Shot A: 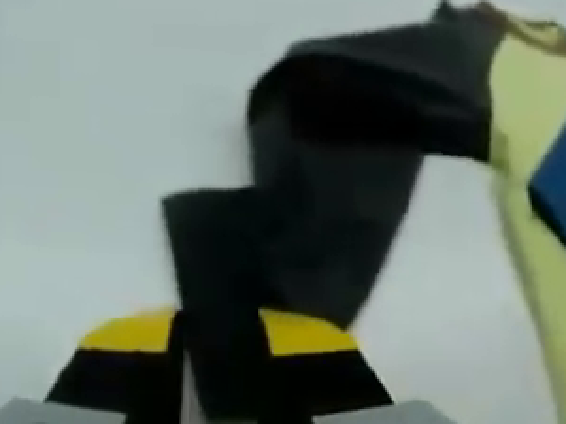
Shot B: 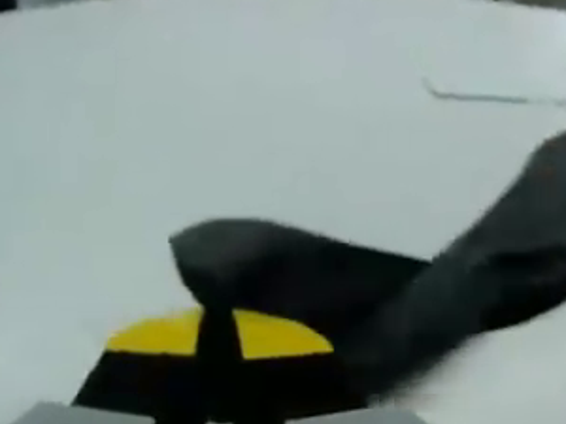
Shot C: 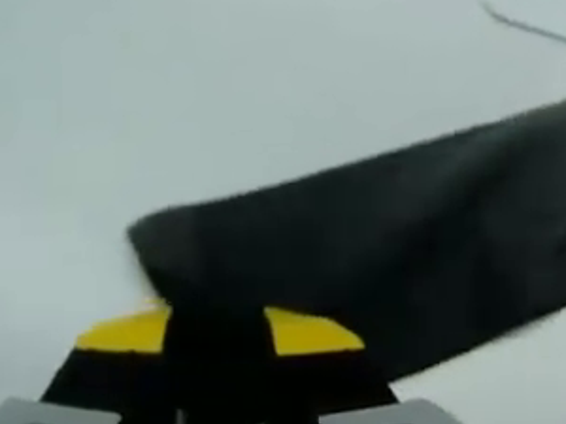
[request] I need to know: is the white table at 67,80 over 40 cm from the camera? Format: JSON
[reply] {"estimate": false}
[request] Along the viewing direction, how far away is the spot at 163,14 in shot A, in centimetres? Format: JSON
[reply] {"estimate_cm": 23.7}
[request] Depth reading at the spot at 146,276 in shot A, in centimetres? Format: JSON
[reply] {"estimate_cm": 13.6}
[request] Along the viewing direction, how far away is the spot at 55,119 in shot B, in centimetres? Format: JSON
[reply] {"estimate_cm": 35.3}
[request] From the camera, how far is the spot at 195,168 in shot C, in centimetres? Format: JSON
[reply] {"estimate_cm": 17.6}
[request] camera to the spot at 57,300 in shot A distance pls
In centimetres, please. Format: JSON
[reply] {"estimate_cm": 12.3}
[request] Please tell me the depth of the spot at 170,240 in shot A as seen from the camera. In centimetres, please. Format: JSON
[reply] {"estimate_cm": 14.2}
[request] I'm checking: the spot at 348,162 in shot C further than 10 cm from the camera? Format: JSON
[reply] {"estimate": true}
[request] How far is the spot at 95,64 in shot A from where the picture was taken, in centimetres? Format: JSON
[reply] {"estimate_cm": 19.7}
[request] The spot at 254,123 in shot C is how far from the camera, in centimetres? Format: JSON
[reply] {"estimate_cm": 19.9}
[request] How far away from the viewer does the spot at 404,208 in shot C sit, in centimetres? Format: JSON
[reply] {"estimate_cm": 15.7}
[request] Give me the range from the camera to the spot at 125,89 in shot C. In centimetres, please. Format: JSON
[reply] {"estimate_cm": 20.9}
